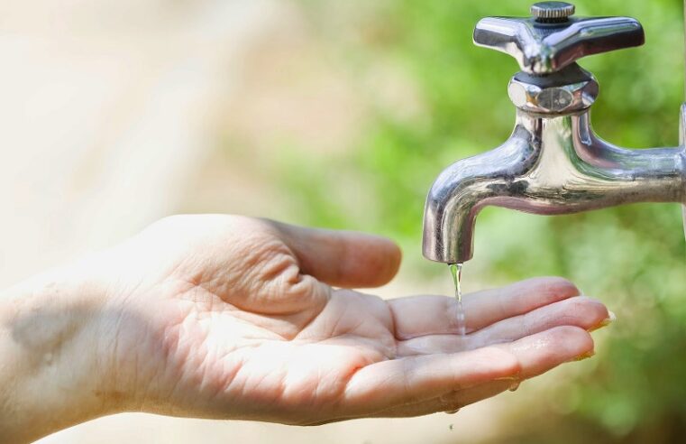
distance from point (93, 321) to the faucet hex nut at (553, 97) (inches)?
Answer: 8.0 in.
Tell me the distance between the camera and point (309, 312). I need it in inches.
Answer: 23.0 in.
Depth estimate for the faucet hex nut, please. I need it in inches.
Answer: 18.5 in.
Estimate how far from the lens point (571, 201) is. I need it in inches.
Answer: 19.4 in.
What's the distance to point (220, 289) from the camera position (inches)?
Answer: 22.8 in.
What distance separates point (93, 321) from the camera (inches)?
Answer: 22.1 in.
